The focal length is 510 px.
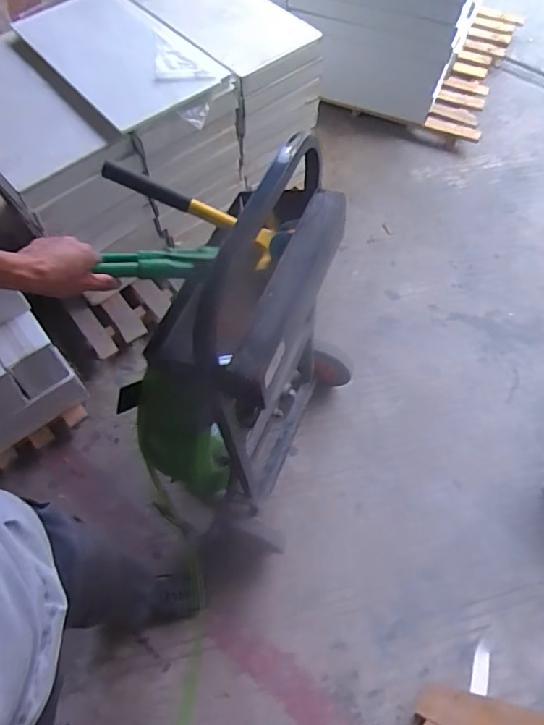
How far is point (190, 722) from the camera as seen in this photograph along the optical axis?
4.093 ft

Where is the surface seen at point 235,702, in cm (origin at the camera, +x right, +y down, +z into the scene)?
(-9.3, 86.7, 130.1)

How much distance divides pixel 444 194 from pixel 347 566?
5.113ft

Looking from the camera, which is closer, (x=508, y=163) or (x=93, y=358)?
(x=93, y=358)

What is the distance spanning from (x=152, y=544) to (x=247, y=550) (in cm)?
31.0

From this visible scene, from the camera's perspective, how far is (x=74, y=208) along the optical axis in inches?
62.74

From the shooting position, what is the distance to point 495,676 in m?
1.292

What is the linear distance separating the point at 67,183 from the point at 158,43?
58.0 cm

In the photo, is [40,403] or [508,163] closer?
[40,403]

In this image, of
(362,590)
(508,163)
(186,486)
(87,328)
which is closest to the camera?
(362,590)

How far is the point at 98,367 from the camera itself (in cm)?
178.3

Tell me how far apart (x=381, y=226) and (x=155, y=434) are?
53.71 inches

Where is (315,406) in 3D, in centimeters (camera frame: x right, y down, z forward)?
(13.6, 14.1, 161.3)

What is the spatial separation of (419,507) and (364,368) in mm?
482

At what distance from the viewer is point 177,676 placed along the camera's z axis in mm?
1293

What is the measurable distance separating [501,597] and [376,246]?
126.8 cm

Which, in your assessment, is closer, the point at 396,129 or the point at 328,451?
the point at 328,451

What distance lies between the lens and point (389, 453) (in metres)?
1.561

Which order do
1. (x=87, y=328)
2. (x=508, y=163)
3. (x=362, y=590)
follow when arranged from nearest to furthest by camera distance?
(x=362, y=590), (x=87, y=328), (x=508, y=163)

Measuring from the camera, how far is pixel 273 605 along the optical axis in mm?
1368

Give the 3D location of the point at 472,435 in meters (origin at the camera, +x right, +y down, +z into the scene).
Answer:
(0.613, 0.222, 1.556)

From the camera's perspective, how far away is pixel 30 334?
1.346 m

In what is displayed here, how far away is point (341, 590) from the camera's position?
135.8 cm
